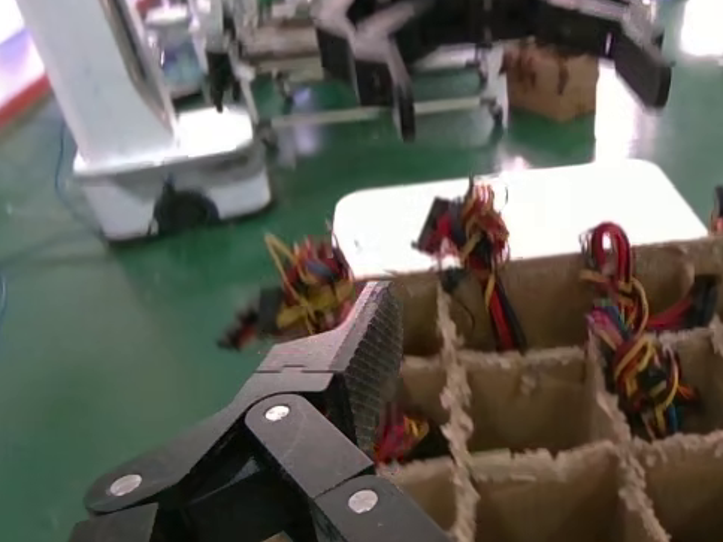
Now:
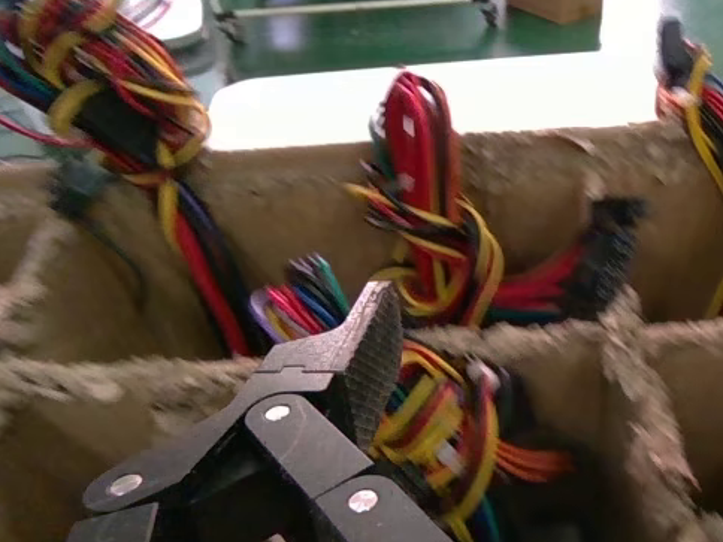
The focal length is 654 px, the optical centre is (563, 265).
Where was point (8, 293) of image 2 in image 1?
[446, 327]
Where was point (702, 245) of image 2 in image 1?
out of view
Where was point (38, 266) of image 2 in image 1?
[447, 316]
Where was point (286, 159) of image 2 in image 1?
[542, 261]
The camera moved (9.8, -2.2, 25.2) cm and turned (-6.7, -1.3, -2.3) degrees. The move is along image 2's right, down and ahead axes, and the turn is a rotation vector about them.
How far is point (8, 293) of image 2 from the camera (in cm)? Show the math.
Match in image 1: (446, 327)
Lens distortion: too large to triangulate
Depth ≈ 19.5 cm
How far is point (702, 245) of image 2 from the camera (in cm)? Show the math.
Match in image 1: out of view, so can't triangulate
Depth ≈ 27.1 cm
